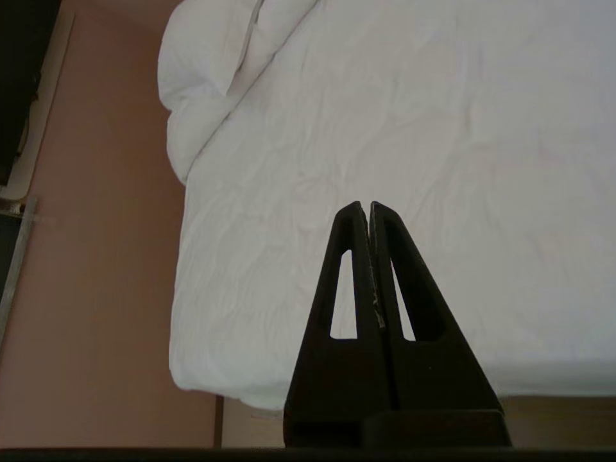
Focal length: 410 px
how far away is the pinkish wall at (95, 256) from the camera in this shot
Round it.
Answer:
217 cm
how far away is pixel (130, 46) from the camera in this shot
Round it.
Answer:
269 cm
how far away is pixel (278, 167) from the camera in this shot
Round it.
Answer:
110 cm
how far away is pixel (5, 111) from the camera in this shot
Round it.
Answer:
210 cm
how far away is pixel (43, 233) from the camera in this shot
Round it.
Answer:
206 cm
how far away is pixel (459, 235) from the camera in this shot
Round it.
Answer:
59 cm
